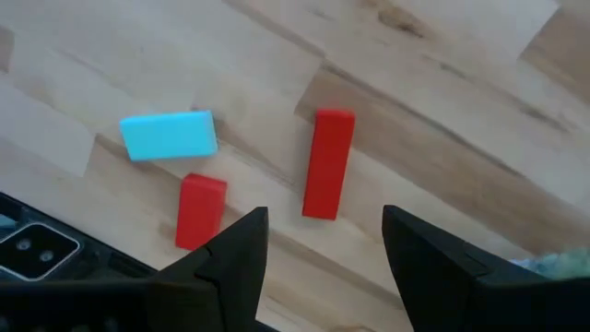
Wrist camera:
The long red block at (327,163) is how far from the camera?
The camera is 20.4cm from the long red block at (327,163).
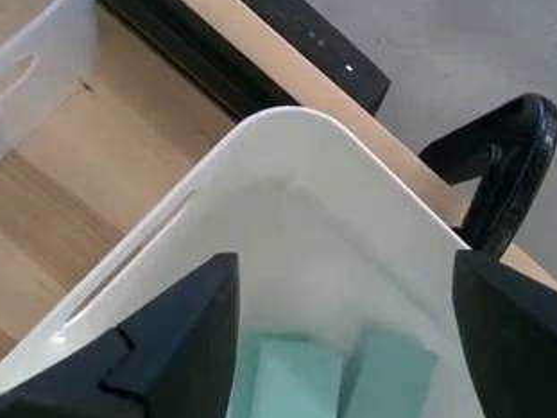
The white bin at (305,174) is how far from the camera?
The camera is 23.1cm from the white bin at (305,174).
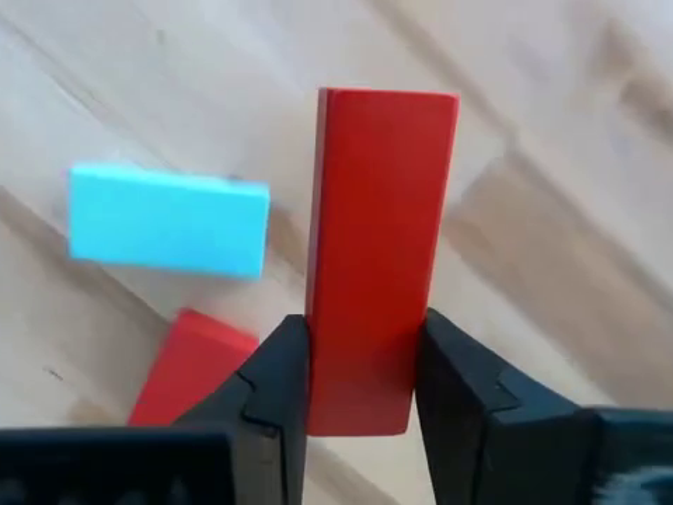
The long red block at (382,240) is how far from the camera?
The camera is 8.7cm from the long red block at (382,240).
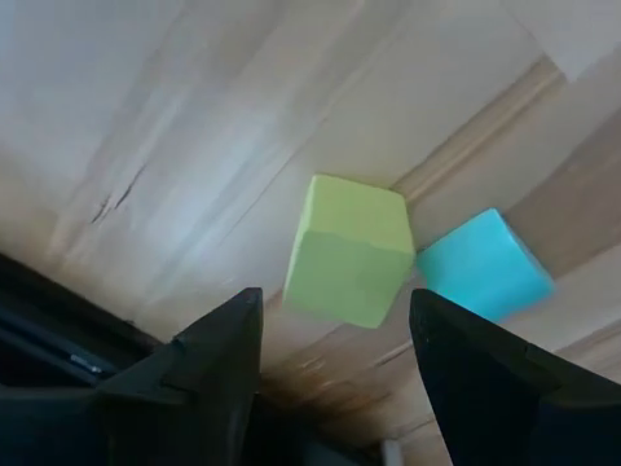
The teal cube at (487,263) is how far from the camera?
The camera is 12.5cm from the teal cube at (487,263).
